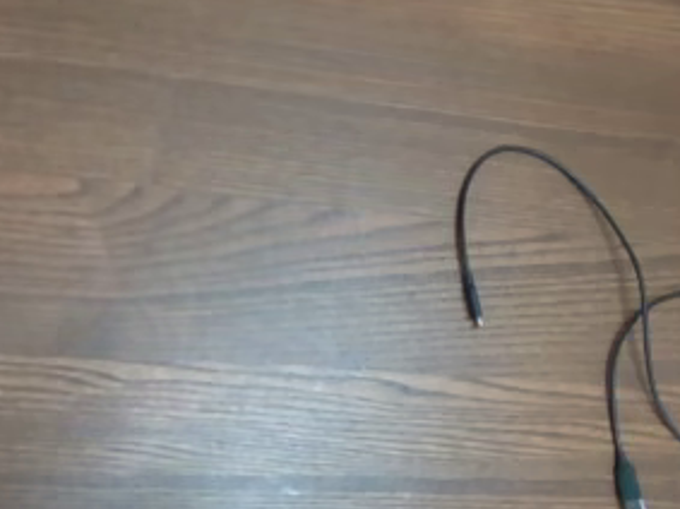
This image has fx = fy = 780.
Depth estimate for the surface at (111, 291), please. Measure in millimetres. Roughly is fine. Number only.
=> 526
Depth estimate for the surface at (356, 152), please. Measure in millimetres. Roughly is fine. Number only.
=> 605
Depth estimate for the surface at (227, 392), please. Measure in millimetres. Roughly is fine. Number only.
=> 526
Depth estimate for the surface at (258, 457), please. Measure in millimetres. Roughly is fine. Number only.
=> 518
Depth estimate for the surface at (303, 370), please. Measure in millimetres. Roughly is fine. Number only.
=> 543
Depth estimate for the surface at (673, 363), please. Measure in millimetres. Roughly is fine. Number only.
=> 624
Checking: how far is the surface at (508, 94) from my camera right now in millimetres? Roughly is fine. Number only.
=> 660
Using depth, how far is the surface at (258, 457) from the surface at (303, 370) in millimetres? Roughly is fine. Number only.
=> 66
